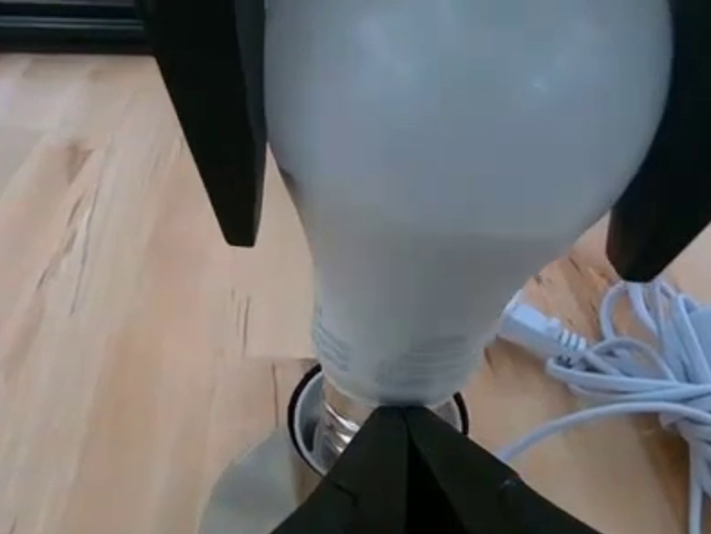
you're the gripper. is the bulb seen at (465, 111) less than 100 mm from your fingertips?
yes

